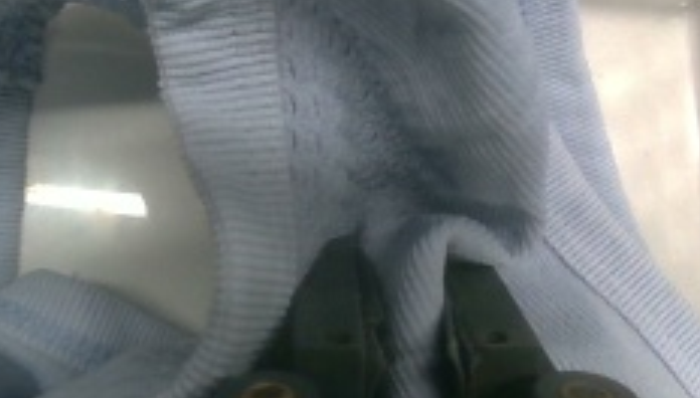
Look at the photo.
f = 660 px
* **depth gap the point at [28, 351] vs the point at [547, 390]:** 0.024 m
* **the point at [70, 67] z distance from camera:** 0.127 m
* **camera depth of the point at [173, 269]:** 0.130 m
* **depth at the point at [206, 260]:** 0.132 m
